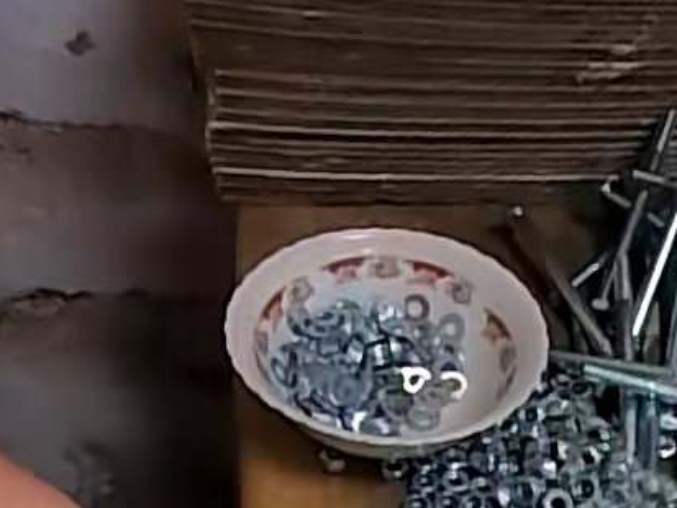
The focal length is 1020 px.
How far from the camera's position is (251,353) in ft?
1.58

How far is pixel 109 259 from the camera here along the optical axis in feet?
3.08

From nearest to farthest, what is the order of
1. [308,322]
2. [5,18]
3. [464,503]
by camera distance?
[464,503], [308,322], [5,18]

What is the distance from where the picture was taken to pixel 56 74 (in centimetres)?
84.7

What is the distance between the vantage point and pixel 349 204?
2.139ft

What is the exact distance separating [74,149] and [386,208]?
33.0cm

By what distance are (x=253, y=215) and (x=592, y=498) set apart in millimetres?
305

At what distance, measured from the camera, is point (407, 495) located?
46.2 centimetres

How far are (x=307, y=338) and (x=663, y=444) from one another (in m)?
0.18

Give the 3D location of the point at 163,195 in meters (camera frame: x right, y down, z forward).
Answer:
(-0.150, -0.050, 0.889)

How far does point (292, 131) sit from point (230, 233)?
1.011 feet

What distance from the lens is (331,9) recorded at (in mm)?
558

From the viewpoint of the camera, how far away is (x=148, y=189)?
34.94 inches

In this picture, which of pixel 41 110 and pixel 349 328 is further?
pixel 41 110

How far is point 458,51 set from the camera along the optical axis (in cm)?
59.5

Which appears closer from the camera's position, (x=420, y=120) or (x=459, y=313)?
(x=459, y=313)

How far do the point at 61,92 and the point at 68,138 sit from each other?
0.04 metres

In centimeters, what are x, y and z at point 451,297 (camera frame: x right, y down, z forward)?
(5.9, 2.3, 53.0)

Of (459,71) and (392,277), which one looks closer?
(392,277)

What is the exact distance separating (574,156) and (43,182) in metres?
0.47

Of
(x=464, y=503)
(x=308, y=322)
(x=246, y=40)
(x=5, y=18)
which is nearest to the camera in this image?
(x=464, y=503)

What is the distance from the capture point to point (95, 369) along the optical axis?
1.00m

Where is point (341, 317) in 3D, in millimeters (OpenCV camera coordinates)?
(2, 32, 522)
